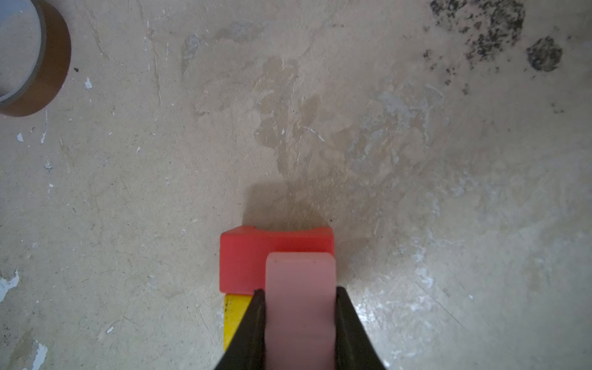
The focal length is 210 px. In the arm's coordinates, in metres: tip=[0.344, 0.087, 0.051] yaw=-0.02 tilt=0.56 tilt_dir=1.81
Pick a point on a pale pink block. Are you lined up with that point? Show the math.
Pale pink block: at (299, 304)
Spot straight below the gripper: (293, 303)
Offset right in the picture ≈ 0.004 m
Offset up in the picture ≈ 0.005 m
Picture right, in the arm's axes = (cos(yaw), sin(yaw)) = (cos(-0.02), sin(-0.02)) = (1.000, -0.020)
Picture up, in the arm's axes = (-sin(yaw), cos(yaw)) = (0.020, 1.000)
Move = offset right × picture right + offset up × picture up = 0.004 × (1.000, -0.020) + 0.005 × (0.020, 1.000) = (0.004, 0.005) m
New position = tip + move = (0.344, 0.087) + (0.004, 0.005) = (0.348, 0.092) m
Length of the move = √(0.004² + 0.005²) = 0.006 m
Lined up (within 0.02 m)? 0.006 < 0.02, so yes
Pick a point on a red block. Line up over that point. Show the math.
Red block: at (244, 259)
Spot straight below the gripper: (293, 303)
Offset right in the picture ≈ -0.027 m
Offset up in the picture ≈ 0.015 m
Picture right, in the arm's axes = (cos(yaw), sin(yaw)) = (cos(-0.02), sin(-0.02)) = (1.000, -0.020)
Picture up, in the arm's axes = (-sin(yaw), cos(yaw)) = (0.020, 1.000)
Move = offset right × picture right + offset up × picture up = -0.027 × (1.000, -0.020) + 0.015 × (0.020, 1.000) = (-0.027, 0.016) m
New position = tip + move = (0.344, 0.087) + (-0.027, 0.016) = (0.317, 0.103) m
Length of the move = √((-0.027)² + 0.016²) = 0.031 m
Lined up to begin with (within 0.02 m)? 0.031 ≥ 0.02, so no
